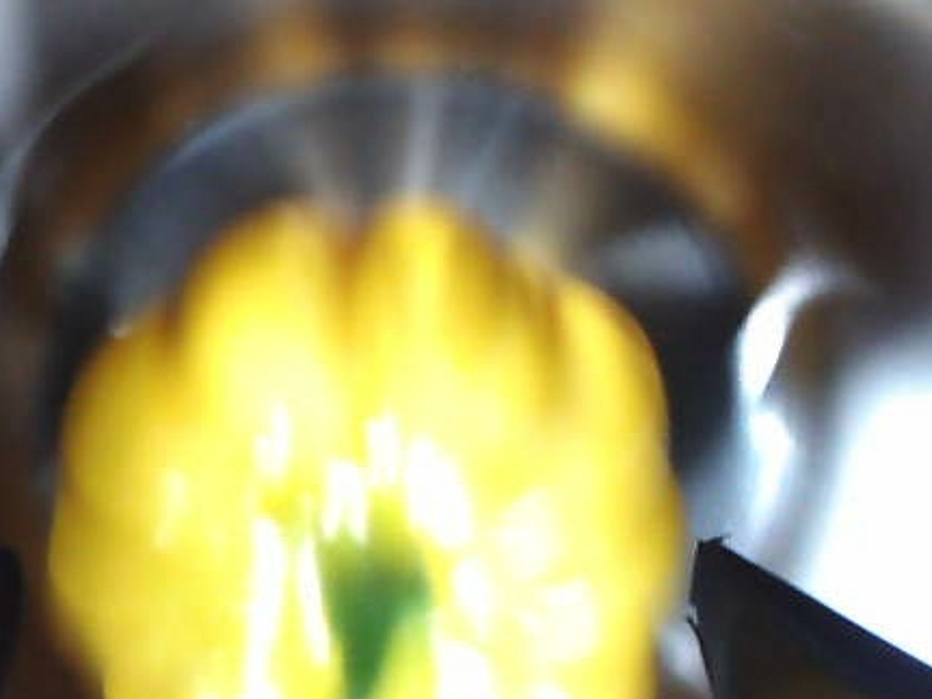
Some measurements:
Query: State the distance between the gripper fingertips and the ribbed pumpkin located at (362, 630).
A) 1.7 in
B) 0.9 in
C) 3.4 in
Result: B) 0.9 in
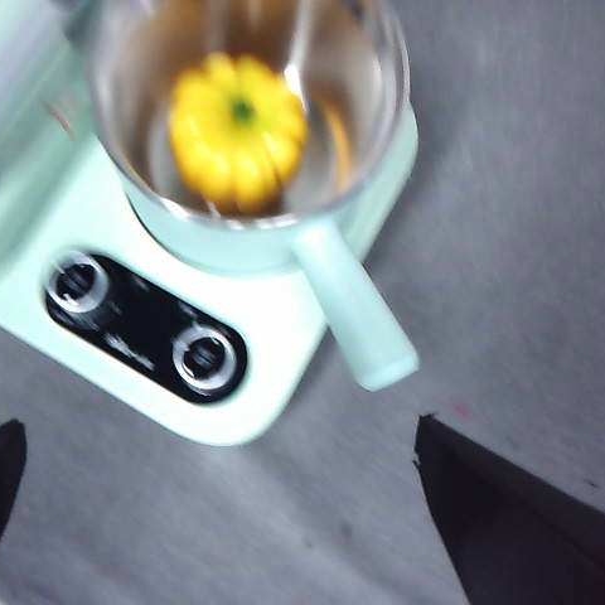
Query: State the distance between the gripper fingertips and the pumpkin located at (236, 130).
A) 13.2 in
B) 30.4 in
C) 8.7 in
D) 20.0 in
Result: C) 8.7 in
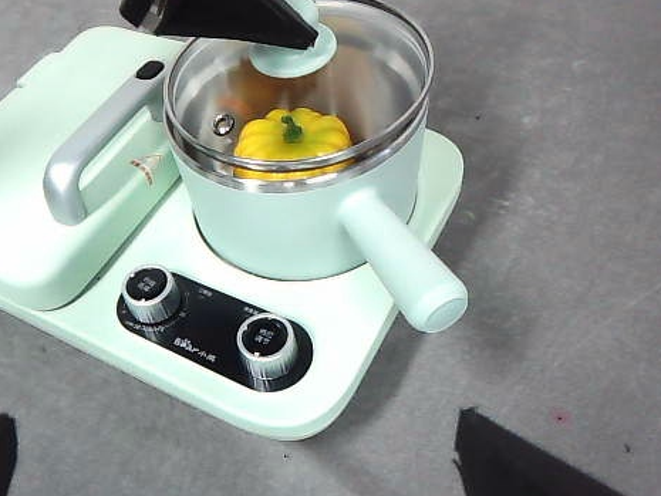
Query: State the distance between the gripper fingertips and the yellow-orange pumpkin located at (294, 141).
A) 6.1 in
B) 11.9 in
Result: B) 11.9 in
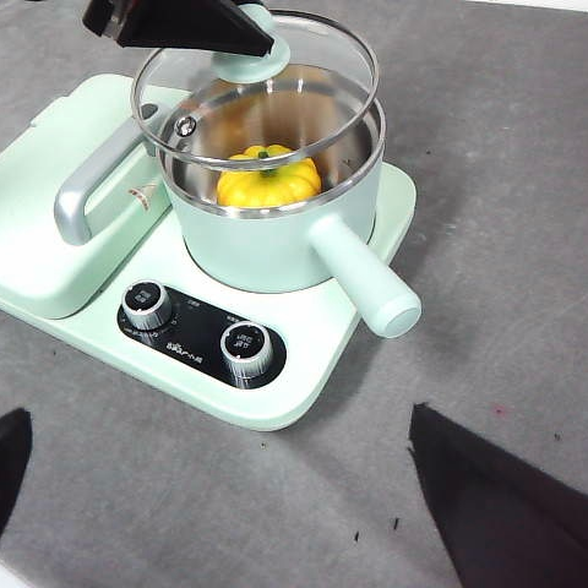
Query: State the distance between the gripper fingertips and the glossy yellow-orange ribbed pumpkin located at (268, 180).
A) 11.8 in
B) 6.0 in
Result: A) 11.8 in
